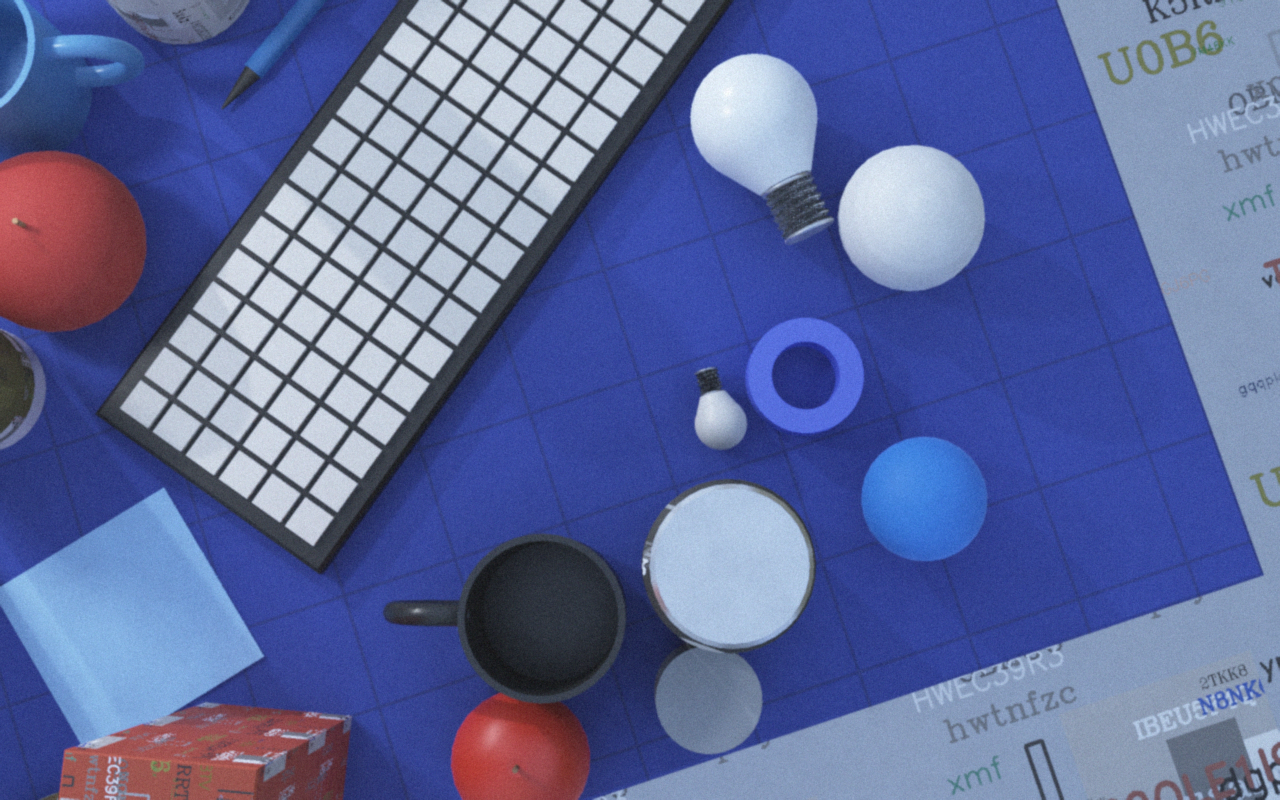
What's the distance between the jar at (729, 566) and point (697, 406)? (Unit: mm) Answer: 154 millimeters.
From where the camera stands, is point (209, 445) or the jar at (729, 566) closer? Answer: The jar at (729, 566).
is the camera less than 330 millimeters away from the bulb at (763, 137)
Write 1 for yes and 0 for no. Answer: 0
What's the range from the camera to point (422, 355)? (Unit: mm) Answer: 792 millimeters.
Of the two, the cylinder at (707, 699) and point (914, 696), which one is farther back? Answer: Point (914, 696).
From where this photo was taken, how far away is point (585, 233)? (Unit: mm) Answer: 815 millimeters.
